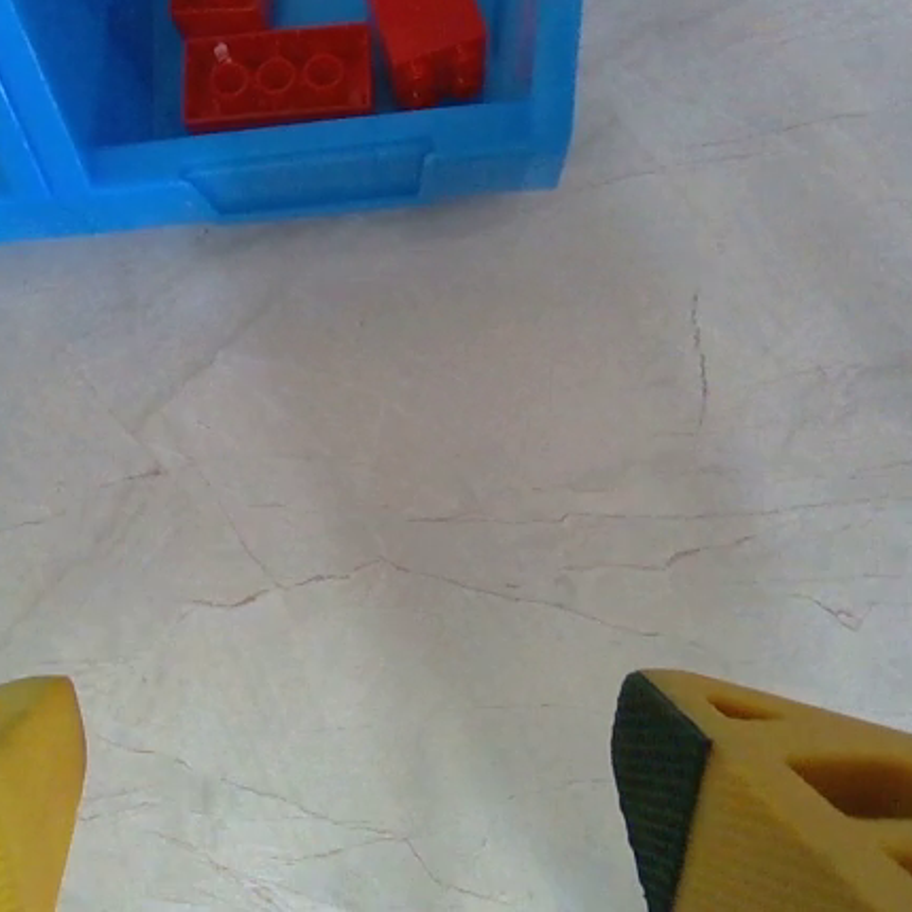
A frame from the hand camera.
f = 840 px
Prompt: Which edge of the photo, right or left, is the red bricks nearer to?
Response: left

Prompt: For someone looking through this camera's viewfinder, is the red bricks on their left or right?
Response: left

